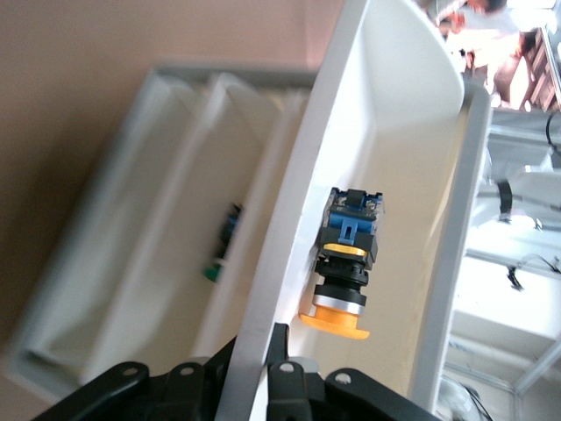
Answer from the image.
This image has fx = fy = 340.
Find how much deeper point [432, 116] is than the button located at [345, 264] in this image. 5.2 centimetres
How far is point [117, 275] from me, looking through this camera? 29.3 centimetres
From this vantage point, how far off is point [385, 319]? 23.6 centimetres
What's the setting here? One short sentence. Light-coloured bins with grey rims sit above a brown surface, with a cluttered workspace in the background.
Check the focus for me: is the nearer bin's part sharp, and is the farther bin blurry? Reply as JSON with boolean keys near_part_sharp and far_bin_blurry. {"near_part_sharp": true, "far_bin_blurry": true}
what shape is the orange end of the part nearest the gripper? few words round, flared cap
